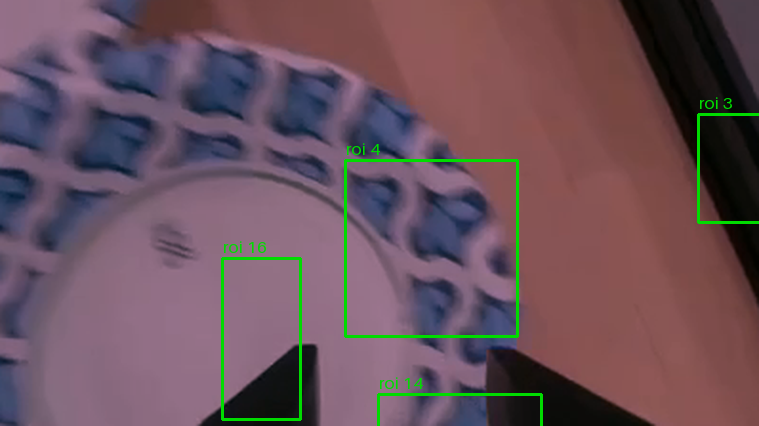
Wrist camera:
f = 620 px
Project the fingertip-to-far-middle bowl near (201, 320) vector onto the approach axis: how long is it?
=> Approximately 9.6 centimetres
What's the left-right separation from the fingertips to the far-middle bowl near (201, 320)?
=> Left by 5.5 centimetres
